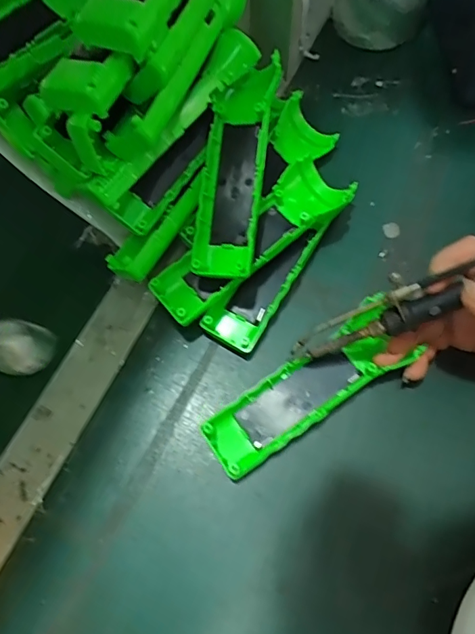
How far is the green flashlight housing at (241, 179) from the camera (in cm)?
34.4
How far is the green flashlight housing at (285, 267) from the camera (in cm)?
36.6
